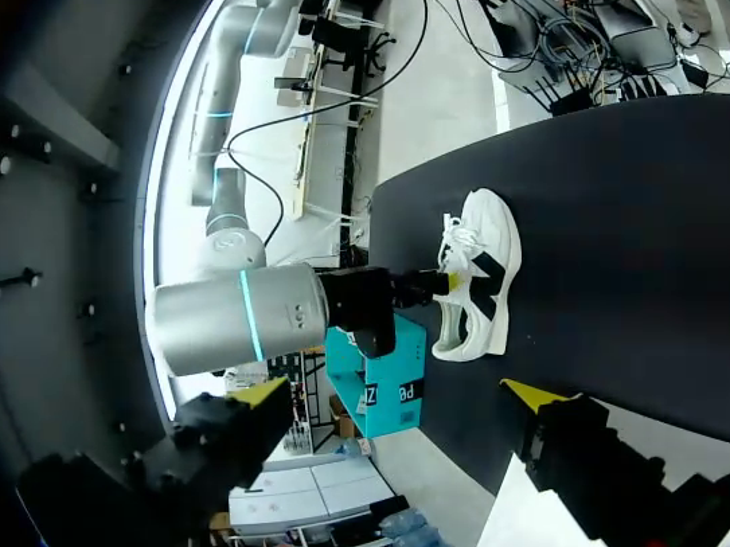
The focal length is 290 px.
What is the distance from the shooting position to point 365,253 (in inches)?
108.39

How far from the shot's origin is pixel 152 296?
0.220 metres

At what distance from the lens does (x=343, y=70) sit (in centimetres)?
278.8

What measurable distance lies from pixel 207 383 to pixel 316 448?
166.5cm

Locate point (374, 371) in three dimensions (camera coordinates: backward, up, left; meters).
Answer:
(-0.614, -0.221, -0.019)

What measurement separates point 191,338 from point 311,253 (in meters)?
3.288

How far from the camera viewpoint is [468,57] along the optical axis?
1.439 metres

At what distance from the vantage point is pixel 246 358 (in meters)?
0.255

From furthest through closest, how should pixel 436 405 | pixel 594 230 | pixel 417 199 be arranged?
pixel 417 199 > pixel 436 405 > pixel 594 230

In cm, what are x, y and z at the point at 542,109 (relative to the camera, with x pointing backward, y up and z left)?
(-98.3, 79.9, -81.5)

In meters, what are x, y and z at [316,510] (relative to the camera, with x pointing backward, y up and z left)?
(-2.167, -2.453, 0.582)

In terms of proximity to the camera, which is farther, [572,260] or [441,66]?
[441,66]

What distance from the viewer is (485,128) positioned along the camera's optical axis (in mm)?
1389

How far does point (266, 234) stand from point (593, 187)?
331.3cm

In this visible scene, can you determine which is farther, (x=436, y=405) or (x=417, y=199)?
(x=417, y=199)

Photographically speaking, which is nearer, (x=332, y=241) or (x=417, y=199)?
(x=417, y=199)

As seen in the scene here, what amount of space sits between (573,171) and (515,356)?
12.12 inches

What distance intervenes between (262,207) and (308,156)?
91.1 centimetres

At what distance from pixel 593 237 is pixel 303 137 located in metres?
3.218

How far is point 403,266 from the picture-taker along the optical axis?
2.525ft

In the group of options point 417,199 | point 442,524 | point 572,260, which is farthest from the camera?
point 442,524

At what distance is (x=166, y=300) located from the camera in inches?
8.63

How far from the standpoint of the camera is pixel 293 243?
335.7cm
